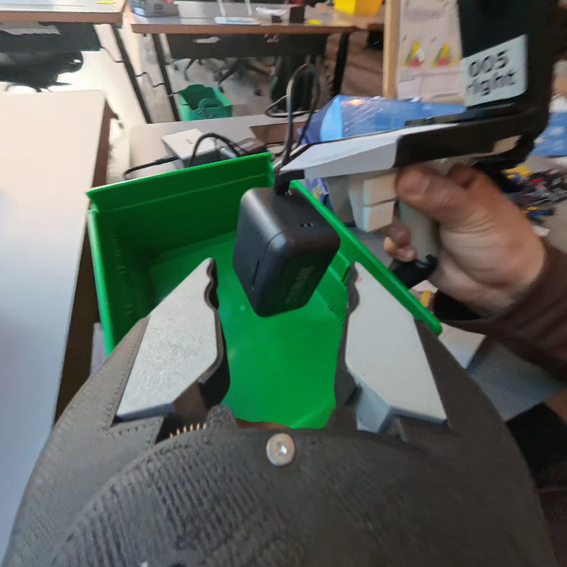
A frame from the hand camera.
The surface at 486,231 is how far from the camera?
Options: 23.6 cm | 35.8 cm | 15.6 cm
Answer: 15.6 cm
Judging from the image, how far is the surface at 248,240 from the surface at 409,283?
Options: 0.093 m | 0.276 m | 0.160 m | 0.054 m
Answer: 0.160 m
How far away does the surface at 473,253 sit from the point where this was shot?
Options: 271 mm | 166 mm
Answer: 166 mm
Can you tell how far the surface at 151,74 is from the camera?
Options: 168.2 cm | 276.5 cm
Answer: 276.5 cm
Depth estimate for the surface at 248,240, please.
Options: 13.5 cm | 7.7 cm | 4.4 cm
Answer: 13.5 cm
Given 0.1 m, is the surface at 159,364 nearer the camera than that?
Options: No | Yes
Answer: Yes
